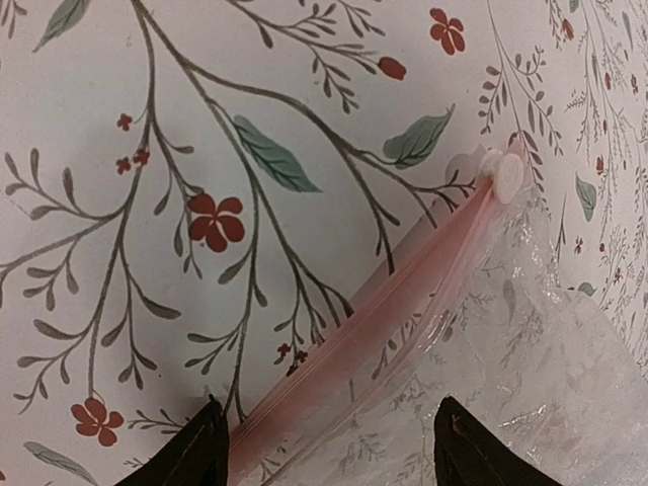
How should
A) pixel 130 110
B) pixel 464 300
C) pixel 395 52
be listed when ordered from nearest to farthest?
pixel 130 110 < pixel 395 52 < pixel 464 300

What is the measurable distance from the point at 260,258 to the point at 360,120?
0.047 meters

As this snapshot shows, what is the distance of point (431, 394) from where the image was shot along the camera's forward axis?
12.7cm

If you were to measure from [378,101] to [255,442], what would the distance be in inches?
4.51

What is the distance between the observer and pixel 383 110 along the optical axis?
0.094m

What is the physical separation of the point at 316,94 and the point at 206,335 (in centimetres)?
7.1

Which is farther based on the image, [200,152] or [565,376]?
[565,376]

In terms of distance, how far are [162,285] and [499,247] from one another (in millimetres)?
118

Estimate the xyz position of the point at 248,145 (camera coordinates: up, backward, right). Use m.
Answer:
(0.024, -0.082, -0.019)

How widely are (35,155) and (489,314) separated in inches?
6.41

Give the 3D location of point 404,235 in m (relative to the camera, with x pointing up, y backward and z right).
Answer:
(0.002, -0.105, 0.024)

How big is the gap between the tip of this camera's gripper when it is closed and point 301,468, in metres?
0.039

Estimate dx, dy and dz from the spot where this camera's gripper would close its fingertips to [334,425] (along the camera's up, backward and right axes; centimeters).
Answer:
(-1.4, -1.8, 0.2)

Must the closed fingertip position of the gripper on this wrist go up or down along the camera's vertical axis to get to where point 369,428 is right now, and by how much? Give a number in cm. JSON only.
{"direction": "down", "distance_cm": 2.0}

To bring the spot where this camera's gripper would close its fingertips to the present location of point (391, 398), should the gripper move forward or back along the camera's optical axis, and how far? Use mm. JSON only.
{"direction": "forward", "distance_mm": 25}

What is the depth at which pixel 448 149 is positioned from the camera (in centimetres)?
10.5

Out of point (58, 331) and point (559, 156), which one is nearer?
point (58, 331)

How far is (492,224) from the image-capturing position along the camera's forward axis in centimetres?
12.0

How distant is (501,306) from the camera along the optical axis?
0.434ft

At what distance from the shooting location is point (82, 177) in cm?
6.8

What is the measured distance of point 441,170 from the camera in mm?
106

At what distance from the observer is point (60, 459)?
0.075 meters

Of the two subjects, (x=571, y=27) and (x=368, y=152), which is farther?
(x=571, y=27)

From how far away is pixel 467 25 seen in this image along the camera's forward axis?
9.9cm

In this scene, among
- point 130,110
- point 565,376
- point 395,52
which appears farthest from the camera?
point 565,376

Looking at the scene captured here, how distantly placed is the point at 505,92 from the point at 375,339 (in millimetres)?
103

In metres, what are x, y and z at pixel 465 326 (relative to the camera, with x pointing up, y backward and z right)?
(-0.034, -0.125, 0.055)
